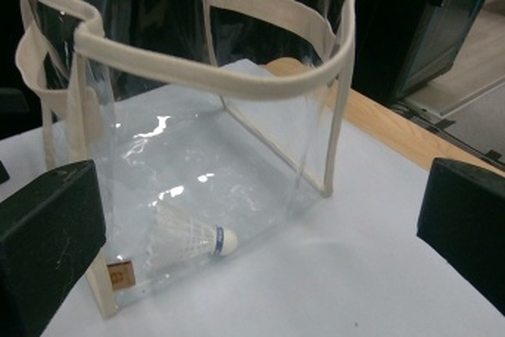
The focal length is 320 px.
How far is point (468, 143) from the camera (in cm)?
148.2
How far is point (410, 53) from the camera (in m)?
1.402
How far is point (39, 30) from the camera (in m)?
0.249
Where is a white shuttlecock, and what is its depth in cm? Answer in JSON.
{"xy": [184, 239], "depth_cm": 30.1}
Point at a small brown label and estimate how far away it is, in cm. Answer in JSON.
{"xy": [119, 268], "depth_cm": 23.5}
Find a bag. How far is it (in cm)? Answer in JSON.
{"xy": [234, 143], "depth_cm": 41.0}
